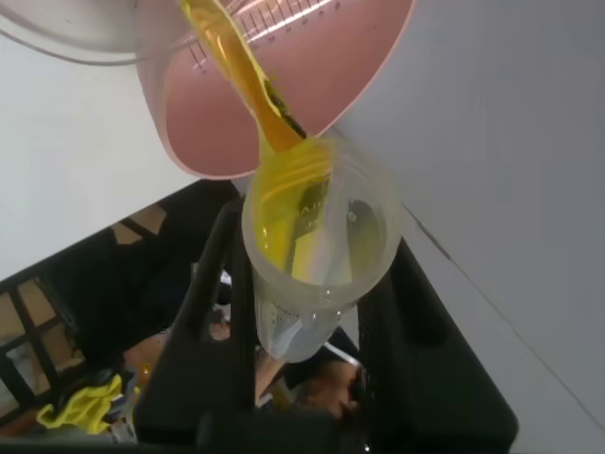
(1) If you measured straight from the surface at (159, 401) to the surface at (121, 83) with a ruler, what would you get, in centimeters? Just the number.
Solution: 21.2
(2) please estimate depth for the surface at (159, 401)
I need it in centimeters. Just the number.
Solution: 6.6
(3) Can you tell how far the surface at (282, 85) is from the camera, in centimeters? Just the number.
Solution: 26.6
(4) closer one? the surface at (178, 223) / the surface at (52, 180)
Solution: surface at (52, 180)
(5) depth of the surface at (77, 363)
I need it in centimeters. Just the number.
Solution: 78.0
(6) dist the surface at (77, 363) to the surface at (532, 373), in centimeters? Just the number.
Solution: 78.3
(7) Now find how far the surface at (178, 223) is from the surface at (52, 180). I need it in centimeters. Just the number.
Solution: 78.2
